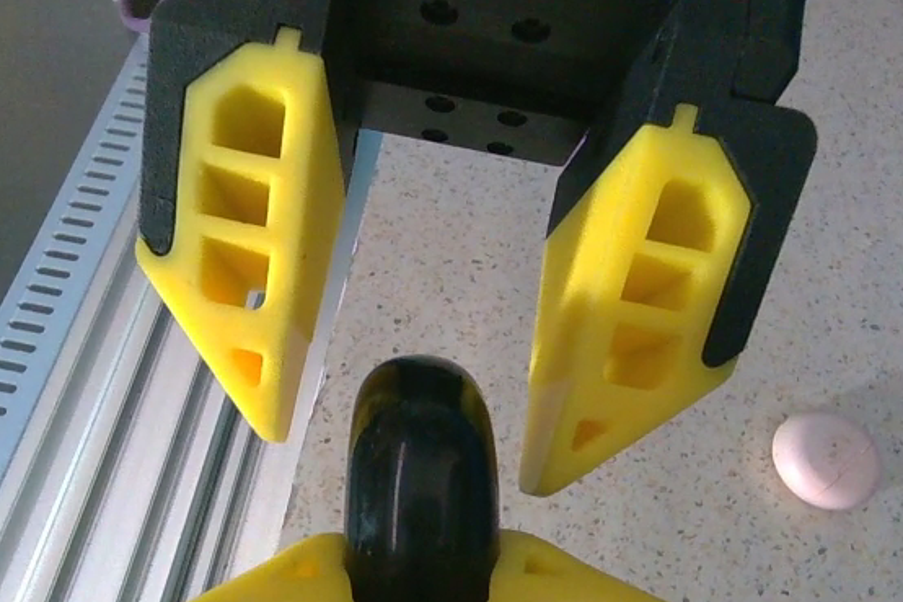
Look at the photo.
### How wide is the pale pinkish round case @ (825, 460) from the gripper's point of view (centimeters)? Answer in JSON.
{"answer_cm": 4.8}

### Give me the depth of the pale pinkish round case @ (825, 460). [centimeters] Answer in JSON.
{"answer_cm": 29.9}

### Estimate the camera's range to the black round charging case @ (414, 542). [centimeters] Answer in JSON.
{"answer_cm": 7.4}

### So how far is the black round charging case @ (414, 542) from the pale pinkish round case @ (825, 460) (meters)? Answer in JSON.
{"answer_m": 0.300}

